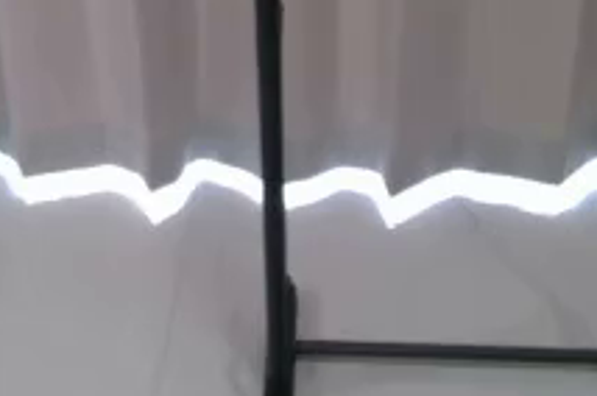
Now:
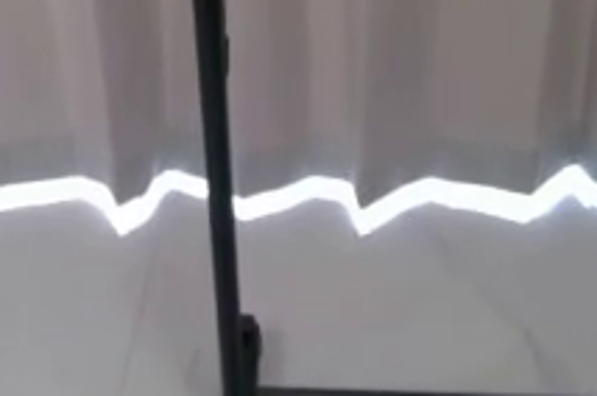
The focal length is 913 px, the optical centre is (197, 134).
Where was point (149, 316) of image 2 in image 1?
[188, 280]
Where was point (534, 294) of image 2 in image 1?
[553, 259]
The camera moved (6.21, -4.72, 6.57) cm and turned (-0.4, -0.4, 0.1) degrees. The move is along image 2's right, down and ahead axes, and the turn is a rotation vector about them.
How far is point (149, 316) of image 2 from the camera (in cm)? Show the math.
In image 1: (188, 280)
Lens distortion: small
With the camera's turn undone = (188, 280) rotated by (0.4, 0.4, -0.1) degrees = (195, 273)
Shift in x = 195 - 149 = 46 px
Pixels from centre = 195 - 197 = -2 px
Depth = (focal length * move right - pixels from centre * move ahead) / shift = (913 * 6.21 - (-2) * 6.57) / 46 = (5669.73 - (-13.14)) / 46 = 5682.87 / 46 = 123.5 cm
